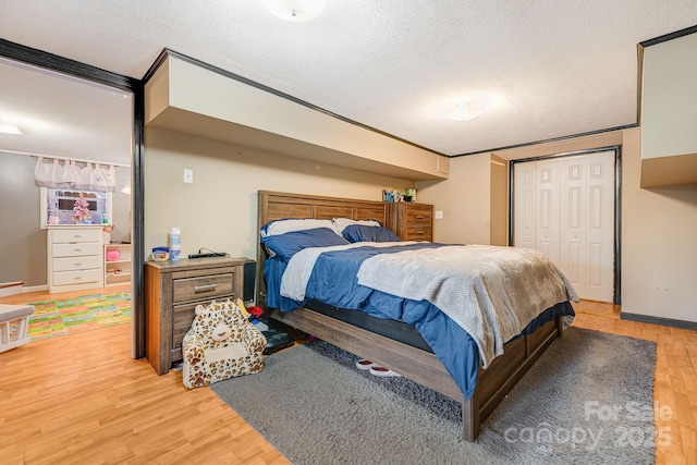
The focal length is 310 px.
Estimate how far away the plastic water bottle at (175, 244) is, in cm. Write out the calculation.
Opposite edges: (175, 227), (175, 261)
Physical span ≈ 26.6 cm
Apparent span = 261 - 227 = 34 px
Distance = focal length * physical span / apparent span = 310 * 26.6 / 34 = 242.5 cm
